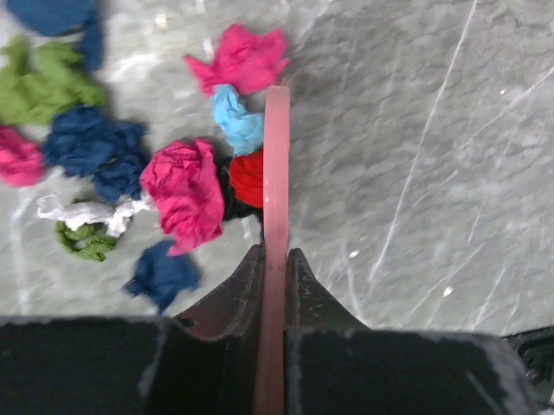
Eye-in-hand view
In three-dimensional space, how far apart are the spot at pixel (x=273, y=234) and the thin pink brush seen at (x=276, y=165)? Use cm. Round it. Around 3 centimetres.
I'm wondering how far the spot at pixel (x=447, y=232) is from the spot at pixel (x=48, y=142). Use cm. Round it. Around 31 centimetres.
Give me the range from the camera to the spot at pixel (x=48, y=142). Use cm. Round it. Around 25 centimetres.
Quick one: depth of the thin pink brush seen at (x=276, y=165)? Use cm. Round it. Around 15 centimetres.
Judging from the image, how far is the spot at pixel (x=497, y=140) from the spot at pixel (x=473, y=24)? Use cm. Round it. Around 9 centimetres.
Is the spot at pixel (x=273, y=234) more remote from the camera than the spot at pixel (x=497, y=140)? No.
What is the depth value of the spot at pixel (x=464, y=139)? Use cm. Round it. Around 29 centimetres.
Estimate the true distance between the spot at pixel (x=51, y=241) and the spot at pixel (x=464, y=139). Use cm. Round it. Around 33 centimetres.
